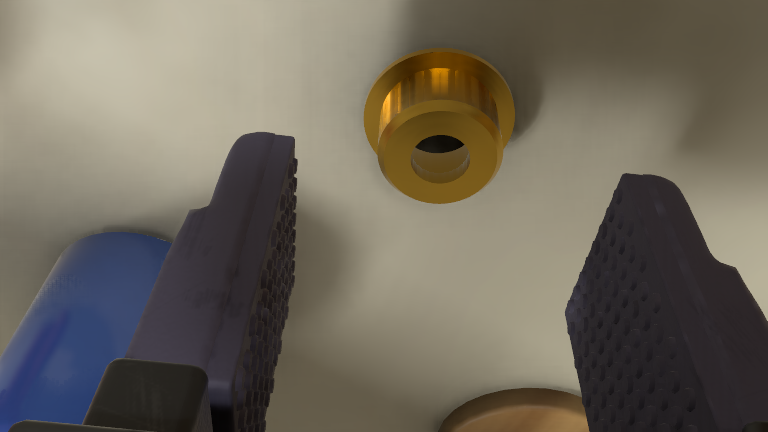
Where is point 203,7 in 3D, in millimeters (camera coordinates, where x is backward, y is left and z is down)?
(-148, 40, -46)

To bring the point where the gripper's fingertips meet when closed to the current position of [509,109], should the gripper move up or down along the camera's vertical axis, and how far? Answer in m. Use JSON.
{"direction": "up", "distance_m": 0.028}

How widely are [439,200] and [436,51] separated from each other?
1.33 inches

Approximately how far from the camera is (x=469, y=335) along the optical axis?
215 millimetres

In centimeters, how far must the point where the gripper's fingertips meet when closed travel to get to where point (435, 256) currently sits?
6.3

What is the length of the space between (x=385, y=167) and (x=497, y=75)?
0.108ft

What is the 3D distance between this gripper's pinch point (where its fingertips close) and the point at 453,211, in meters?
0.052

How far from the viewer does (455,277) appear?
7.81 inches

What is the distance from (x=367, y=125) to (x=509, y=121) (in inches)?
1.34

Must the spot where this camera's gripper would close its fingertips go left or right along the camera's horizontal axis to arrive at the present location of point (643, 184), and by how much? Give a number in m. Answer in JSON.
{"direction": "right", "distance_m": 0.033}

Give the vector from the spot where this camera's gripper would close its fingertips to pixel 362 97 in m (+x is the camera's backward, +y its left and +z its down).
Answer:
(-0.030, 0.017, -0.031)

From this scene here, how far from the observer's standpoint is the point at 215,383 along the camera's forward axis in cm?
7.8

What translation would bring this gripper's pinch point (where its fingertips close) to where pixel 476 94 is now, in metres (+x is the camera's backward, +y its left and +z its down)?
(-0.018, -0.009, -0.030)

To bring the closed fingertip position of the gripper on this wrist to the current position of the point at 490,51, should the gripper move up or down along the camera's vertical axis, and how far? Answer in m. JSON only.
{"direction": "up", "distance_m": 0.040}

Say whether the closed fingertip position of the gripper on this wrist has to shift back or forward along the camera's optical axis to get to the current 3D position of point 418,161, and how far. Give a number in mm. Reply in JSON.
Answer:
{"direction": "forward", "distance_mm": 33}

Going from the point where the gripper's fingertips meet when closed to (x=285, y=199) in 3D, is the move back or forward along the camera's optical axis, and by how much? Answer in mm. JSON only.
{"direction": "back", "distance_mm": 24}

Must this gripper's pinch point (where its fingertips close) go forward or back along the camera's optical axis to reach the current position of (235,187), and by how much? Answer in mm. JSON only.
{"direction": "back", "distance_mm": 27}

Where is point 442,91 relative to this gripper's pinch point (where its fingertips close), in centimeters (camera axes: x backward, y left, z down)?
(-1.5, -0.1, -3.0)

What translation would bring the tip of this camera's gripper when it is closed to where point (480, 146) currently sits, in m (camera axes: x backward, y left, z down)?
(-0.016, -0.010, -0.018)

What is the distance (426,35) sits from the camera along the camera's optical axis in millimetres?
150
